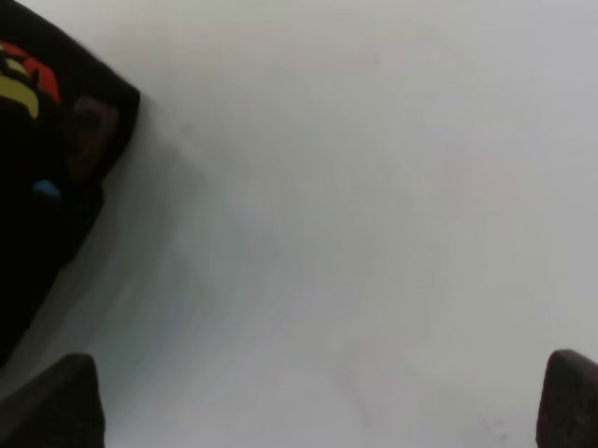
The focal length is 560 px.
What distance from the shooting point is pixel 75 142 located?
20.7 centimetres

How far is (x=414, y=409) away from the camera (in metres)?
0.200

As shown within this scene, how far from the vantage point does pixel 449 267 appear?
7.93 inches

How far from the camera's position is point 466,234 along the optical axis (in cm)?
20.1

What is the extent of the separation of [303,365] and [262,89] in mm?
109

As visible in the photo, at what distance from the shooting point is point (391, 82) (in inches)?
8.37

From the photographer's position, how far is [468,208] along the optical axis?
20.2 cm

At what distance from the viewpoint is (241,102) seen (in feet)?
0.742

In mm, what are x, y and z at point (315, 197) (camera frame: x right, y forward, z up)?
(7, 215, 12)

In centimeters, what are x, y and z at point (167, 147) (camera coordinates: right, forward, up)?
(-5.3, 23.2, 3.3)

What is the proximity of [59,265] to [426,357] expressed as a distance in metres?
0.148

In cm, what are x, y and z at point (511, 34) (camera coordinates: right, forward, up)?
(7.7, 20.4, 7.0)

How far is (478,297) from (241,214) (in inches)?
3.69

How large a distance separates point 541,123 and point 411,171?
4.7 cm

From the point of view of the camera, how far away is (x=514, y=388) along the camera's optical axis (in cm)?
19.3

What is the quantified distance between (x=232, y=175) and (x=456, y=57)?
0.313ft

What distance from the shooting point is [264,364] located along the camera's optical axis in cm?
21.4

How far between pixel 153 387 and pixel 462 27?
18.1cm
